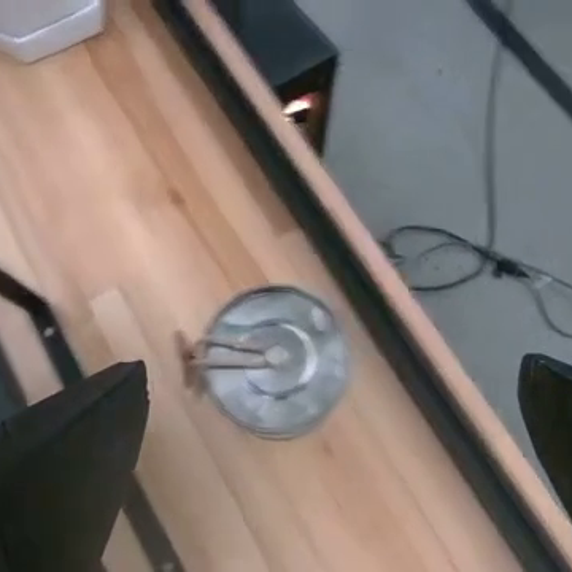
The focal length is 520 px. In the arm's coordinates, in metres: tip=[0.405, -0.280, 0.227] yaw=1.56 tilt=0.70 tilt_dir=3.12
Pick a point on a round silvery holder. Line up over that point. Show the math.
Round silvery holder: at (278, 391)
Going straight down, the gripper lands at: (307, 433)
Gap right in the image ≈ -0.014 m
Gap up in the image ≈ 0.021 m
Image right, in the arm's axes = (cos(yaw), sin(yaw)) = (cos(1.56), sin(1.56)) = (0.011, 1.000)
Image up, in the arm's axes = (-sin(yaw), cos(yaw)) = (-1.000, 0.011)
Move = gap right × image right + gap up × image up = -0.014 × (0.011, 1.000) + 0.021 × (-1.000, 0.011) = (-0.021, -0.014) m
Goal = tip + move = (0.405, -0.280) + (-0.021, -0.014) = (0.384, -0.294) m
Length of the move = √((-0.021)² + (-0.014)²) = 0.025 m
Lined up already (within 0.02 m)? 0.025 ≥ 0.02, so no
